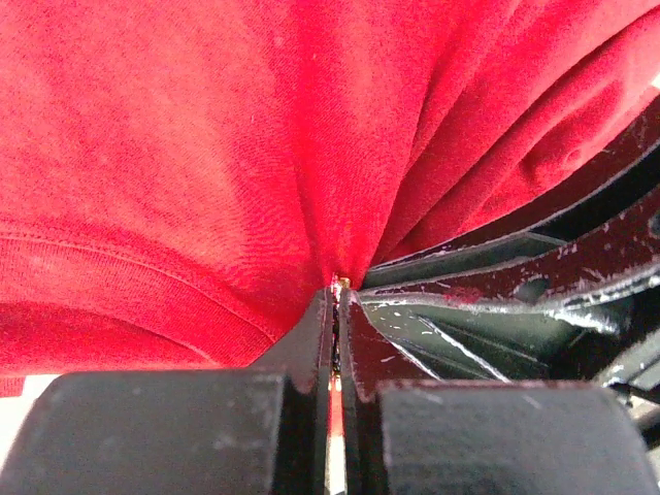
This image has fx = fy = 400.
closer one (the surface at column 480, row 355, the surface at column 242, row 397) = surface at column 242, row 397
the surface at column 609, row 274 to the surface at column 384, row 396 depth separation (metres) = 0.051
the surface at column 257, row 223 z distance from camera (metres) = 0.149
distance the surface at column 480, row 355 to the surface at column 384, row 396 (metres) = 0.107
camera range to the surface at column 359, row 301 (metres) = 0.130
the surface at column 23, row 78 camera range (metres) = 0.107
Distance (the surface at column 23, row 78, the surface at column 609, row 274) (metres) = 0.152
